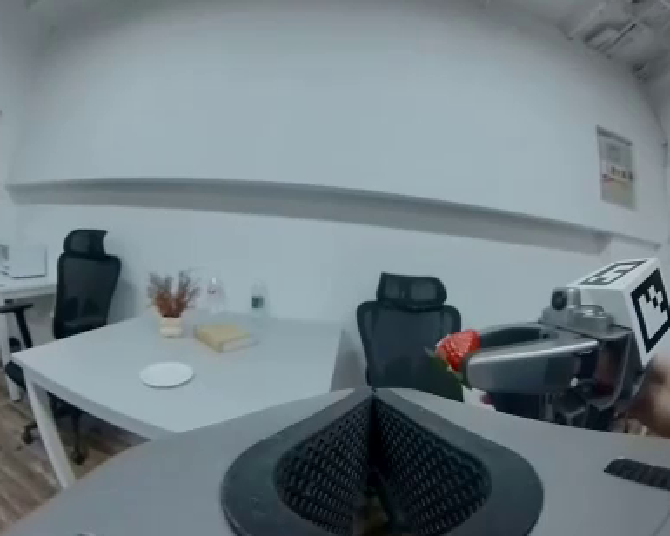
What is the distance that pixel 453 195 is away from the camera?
1.22m

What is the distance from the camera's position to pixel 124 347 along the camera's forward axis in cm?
81.4

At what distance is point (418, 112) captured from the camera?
1214 mm

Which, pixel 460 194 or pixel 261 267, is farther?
pixel 261 267

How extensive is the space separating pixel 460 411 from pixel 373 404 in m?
0.03

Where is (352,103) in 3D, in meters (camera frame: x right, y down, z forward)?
(0.076, -0.860, 1.234)

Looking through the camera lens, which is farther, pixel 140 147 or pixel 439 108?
pixel 140 147

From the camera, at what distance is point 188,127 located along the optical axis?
1.30 meters

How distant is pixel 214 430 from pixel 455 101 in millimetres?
1631

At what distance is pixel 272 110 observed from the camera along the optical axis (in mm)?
1264

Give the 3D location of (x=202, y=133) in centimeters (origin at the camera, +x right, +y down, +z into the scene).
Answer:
(-74.2, -73.4, 129.5)

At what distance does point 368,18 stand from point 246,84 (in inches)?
32.58

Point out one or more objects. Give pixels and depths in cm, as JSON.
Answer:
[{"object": "strawberry", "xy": [458, 350], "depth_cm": 16.8}, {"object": "small white plate", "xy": [169, 376], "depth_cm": 67.9}]

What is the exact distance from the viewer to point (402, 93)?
1.21 metres

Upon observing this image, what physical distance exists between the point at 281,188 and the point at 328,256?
458 mm

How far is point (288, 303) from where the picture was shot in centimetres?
145.5

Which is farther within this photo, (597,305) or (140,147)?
(140,147)

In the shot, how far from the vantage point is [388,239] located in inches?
55.32
